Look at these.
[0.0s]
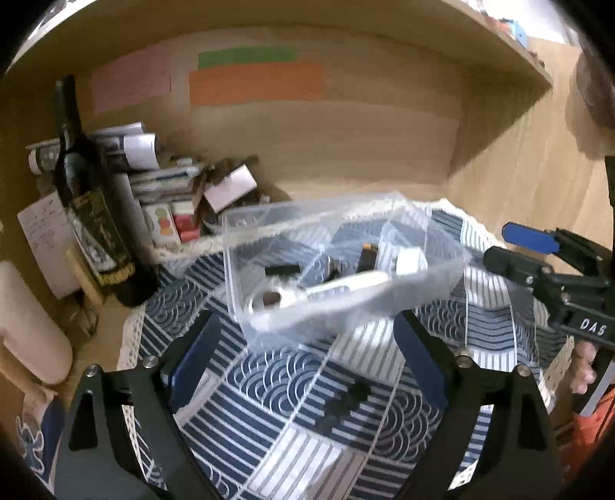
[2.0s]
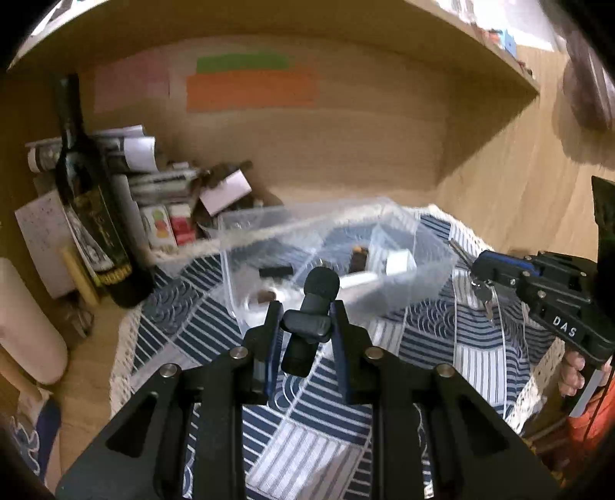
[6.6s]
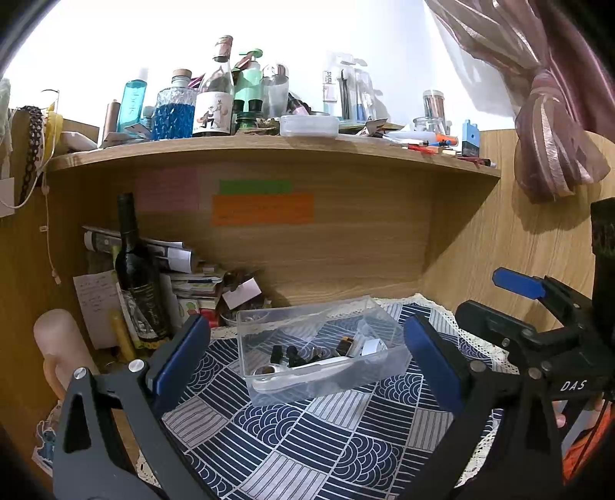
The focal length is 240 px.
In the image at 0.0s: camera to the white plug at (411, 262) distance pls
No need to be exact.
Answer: 27cm.
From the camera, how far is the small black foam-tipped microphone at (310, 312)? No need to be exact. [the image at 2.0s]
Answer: 11cm.
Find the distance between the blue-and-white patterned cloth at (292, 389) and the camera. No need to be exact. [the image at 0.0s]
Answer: 18cm.
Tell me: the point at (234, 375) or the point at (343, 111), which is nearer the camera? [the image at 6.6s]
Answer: The point at (234, 375).
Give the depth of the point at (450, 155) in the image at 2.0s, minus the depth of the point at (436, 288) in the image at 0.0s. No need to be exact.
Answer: 19cm.
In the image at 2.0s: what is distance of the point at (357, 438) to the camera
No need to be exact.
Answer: 15cm.
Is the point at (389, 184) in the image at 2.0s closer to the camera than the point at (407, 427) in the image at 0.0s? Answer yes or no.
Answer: No.
